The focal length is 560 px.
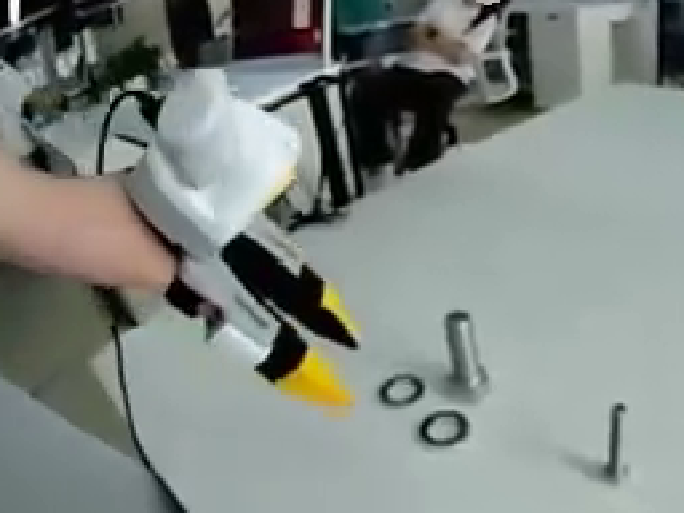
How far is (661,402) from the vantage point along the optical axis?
327mm

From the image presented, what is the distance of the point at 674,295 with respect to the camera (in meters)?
0.423

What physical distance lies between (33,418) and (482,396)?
32.3cm

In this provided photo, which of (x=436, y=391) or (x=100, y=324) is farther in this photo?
(x=100, y=324)

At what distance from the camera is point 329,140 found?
947 millimetres

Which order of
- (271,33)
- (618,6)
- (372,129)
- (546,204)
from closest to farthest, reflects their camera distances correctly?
1. (546,204)
2. (271,33)
3. (372,129)
4. (618,6)

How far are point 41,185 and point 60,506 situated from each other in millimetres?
204

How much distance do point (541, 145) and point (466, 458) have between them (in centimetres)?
61.6

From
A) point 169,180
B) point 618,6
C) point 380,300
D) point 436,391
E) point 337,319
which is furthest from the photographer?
point 618,6

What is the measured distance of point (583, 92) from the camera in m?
3.189

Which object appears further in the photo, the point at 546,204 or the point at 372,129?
the point at 372,129

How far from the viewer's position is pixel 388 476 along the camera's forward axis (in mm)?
343

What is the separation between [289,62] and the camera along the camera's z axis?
80.7 centimetres

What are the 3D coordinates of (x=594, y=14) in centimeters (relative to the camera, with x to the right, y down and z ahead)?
(148.5, -156.8, 308.3)

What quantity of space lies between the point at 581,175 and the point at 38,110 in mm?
3856

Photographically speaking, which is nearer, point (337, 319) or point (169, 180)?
point (169, 180)

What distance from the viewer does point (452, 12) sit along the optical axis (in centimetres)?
260.2

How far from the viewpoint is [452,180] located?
769 mm

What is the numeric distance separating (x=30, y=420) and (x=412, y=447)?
0.880 feet

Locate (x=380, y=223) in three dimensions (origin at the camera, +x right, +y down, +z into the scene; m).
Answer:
(0.047, -0.041, 0.692)

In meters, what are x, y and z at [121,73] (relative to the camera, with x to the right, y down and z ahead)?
(-1.374, -1.086, 3.114)

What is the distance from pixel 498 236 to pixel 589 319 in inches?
7.07

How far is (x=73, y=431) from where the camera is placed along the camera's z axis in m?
0.372
